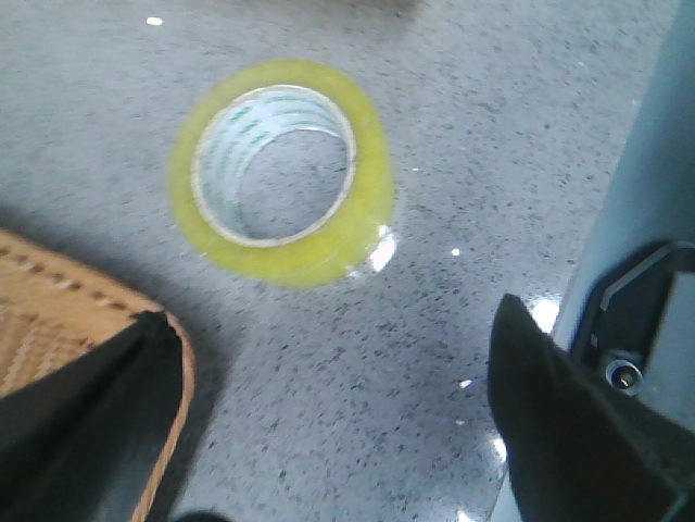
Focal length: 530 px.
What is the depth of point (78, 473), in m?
0.075
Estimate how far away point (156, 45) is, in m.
0.349
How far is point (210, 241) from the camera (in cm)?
25.5
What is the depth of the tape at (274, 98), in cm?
26.5
